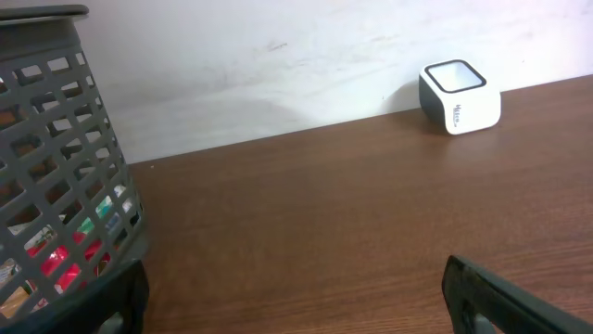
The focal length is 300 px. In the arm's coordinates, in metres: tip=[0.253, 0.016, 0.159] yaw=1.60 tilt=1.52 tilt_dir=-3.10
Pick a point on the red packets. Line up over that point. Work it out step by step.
Red packets: pixel (68, 276)
Spot straight below the gripper: below the image
Offset right in the image ~ -0.234 m
Offset up in the image ~ 0.120 m
Image right, in the arm's axes = (cos(yaw), sin(yaw)) = (cos(1.60), sin(1.60)) = (-0.029, 1.000)
Image up, in the arm's axes = (-sin(yaw), cos(yaw)) = (-1.000, -0.029)
Move = offset right * image right + offset up * image up = -0.234 * (-0.029, 1.000) + 0.120 * (-1.000, -0.029) = (-0.113, -0.237) m
Target = tip + move = (0.253, 0.016) + (-0.113, -0.237) = (0.140, -0.221) m
Distance to move = sqrt((-0.113)**2 + (-0.237)**2) = 0.263 m
Lined up before the move (within 0.02 m)? 0.263 >= 0.02, so no
